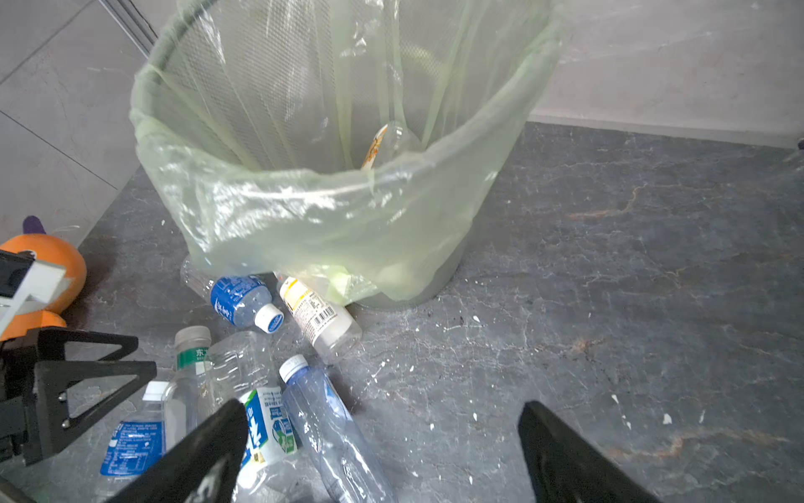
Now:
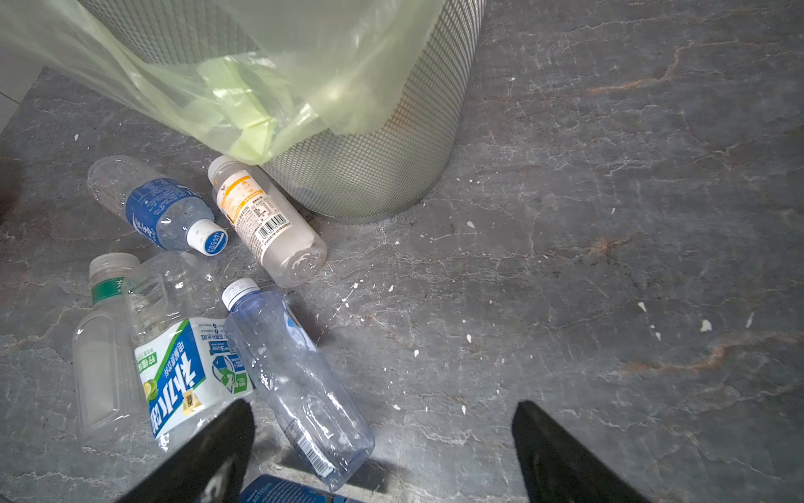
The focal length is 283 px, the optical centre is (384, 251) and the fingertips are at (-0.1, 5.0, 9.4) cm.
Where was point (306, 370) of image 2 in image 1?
[346, 437]
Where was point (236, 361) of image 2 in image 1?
[286, 424]
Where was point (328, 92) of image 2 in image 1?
[386, 274]
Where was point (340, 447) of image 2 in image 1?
out of view
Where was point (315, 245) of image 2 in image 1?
[354, 331]
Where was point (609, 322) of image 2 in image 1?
[589, 410]
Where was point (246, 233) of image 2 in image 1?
[303, 320]
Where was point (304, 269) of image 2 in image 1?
[343, 349]
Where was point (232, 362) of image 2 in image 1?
[284, 425]
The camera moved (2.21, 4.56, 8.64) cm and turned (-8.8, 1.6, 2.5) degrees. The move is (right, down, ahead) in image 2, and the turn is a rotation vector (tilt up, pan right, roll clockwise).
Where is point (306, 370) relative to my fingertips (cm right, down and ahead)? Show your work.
Same point in image 1: (346, 437)
Lens distortion: small
Without the rotation = (346, 437) rotated by (8.8, -1.6, -2.5) degrees = (348, 382)
Disparity in x = 348 - 306 = 42 px
Pixels from centre = 348 - 384 = -36 px
Depth = (focal length · move right - pixels from centre · move ahead) / disparity = (283 · 2.21 - (-36) · 8.64) / 42 = (625.43 - (-311.04)) / 42 = 936.47 / 42 = 22.3 cm
Right of the camera ≈ -6.1 cm
Down from the camera ≈ 8.8 cm
Offset = (right, down, depth) - fingertips = (-6.1, 8.8, 22.3) - (-0.1, 5.0, 9.4) = (-6.0, 3.8, 12.9) cm
Would closing now pinch that exact spot? no
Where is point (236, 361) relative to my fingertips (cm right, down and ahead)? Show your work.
Same point in image 1: (286, 424)
Lens distortion: small
Without the rotation = (286, 424) rotated by (8.8, -1.6, -2.5) degrees = (291, 374)
Disparity in x = 291 - 236 = 55 px
Pixels from centre = 291 - 384 = -93 px
Depth = (focal length · move right - pixels from centre · move ahead) / disparity = (283 · 2.21 - (-93) · 8.64) / 55 = (625.43 - (-803.52)) / 55 = 1428.95 / 55 = 26.0 cm
Right of the camera ≈ -13.5 cm
Down from the camera ≈ 9.5 cm
Offset = (right, down, depth) - fingertips = (-13.5, 9.5, 26.0) - (-0.1, 5.0, 9.4) = (-13.4, 4.5, 16.6) cm
Would closing now pinch that exact spot? no
